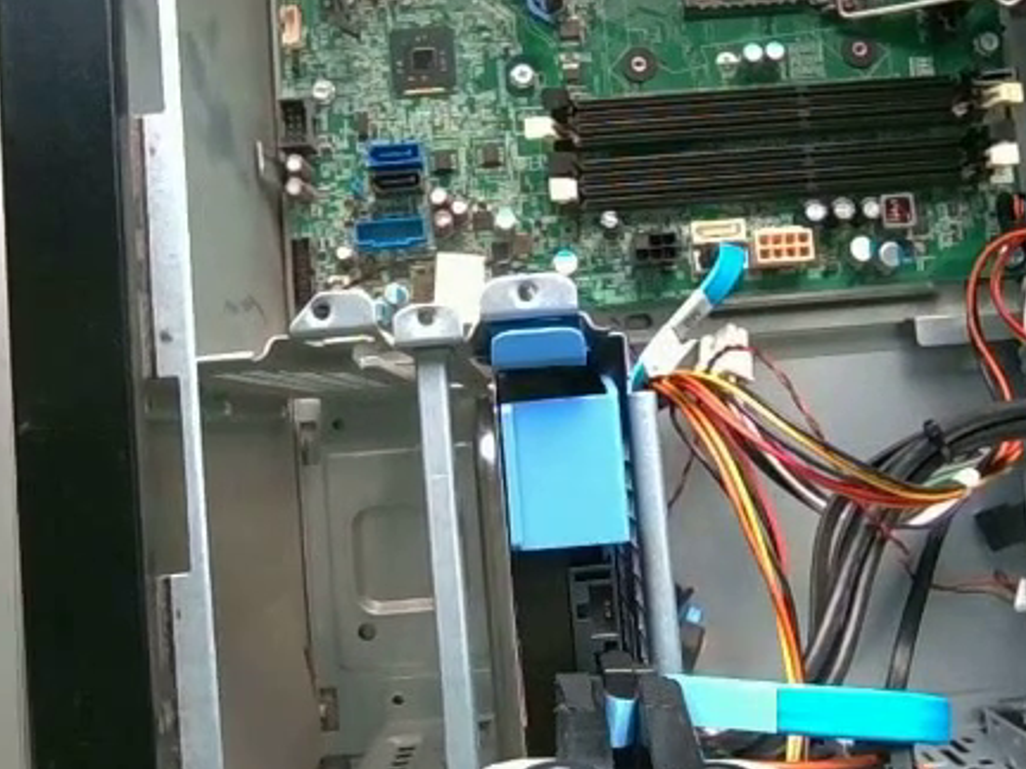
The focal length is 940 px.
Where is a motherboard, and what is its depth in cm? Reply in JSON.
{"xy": [564, 55], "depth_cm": 31.9}
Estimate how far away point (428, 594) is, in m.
0.318
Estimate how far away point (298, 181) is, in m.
0.302
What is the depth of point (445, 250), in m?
0.311
